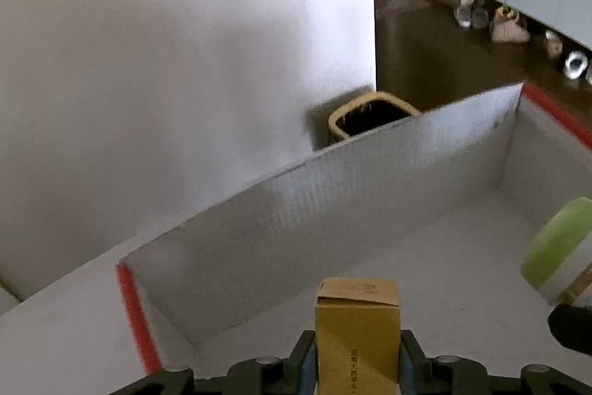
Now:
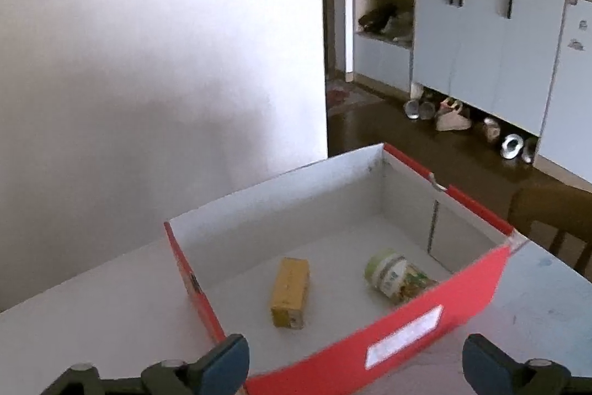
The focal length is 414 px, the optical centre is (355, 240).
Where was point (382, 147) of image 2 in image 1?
[518, 94]
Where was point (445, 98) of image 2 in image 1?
[500, 6]
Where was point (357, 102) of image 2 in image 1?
[400, 7]
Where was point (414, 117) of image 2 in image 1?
[465, 25]
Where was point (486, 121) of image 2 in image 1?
[547, 35]
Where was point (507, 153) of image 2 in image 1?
[570, 72]
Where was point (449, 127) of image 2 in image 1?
[506, 38]
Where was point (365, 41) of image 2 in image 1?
out of view
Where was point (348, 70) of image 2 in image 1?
out of view
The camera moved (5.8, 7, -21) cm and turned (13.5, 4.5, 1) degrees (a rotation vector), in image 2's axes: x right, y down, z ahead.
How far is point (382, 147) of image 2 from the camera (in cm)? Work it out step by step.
Match in image 1: (518, 94)
Lens distortion: too large to triangulate
Depth by eye ~ 48.2 cm
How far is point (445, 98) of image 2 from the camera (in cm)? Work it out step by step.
Match in image 1: (500, 6)
Lens distortion: too large to triangulate
Depth by eye ~ 244.7 cm
